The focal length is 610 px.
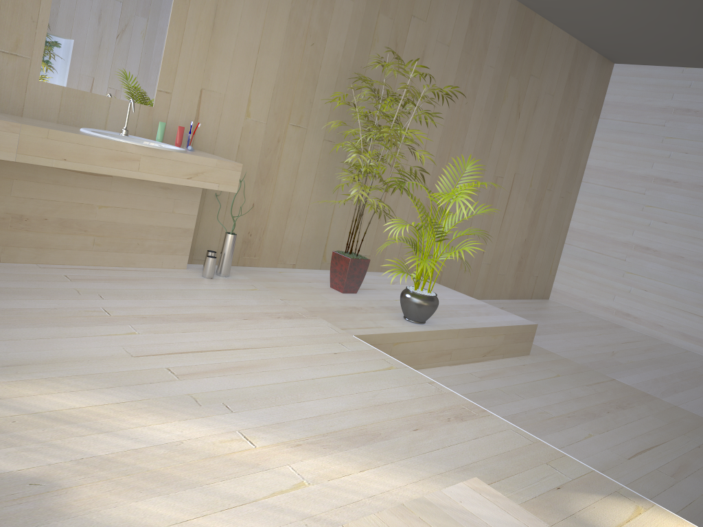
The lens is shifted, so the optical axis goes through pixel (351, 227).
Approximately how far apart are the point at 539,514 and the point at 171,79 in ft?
10.1

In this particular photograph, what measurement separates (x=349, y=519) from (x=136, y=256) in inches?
98.8

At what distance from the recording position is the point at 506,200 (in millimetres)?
6563

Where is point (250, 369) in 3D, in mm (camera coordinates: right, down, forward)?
(-430, 605, 2579)

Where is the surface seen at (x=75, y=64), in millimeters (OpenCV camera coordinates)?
(-1529, -898, 3362)

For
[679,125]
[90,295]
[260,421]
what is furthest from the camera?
[679,125]

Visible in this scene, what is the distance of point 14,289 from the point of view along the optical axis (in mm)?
2883

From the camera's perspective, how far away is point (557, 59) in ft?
21.5

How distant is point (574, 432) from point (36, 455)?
283 centimetres

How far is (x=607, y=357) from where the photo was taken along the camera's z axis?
541 centimetres

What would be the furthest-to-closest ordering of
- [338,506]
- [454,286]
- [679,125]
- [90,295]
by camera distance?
[679,125], [454,286], [90,295], [338,506]

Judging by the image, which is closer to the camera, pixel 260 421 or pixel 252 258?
pixel 260 421

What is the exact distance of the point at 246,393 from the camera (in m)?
2.34

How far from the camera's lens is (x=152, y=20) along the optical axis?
3.58 meters

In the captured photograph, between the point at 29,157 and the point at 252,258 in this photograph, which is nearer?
the point at 29,157

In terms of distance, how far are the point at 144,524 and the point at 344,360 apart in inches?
61.2

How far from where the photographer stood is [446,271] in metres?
6.15

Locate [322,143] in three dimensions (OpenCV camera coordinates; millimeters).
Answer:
(-224, -645, 4665)

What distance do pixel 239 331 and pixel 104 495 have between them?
1493 millimetres

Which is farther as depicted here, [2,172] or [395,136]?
[395,136]

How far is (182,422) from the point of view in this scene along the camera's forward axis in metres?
2.01

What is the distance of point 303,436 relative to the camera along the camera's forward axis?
2105 millimetres

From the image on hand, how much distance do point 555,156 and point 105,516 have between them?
254 inches
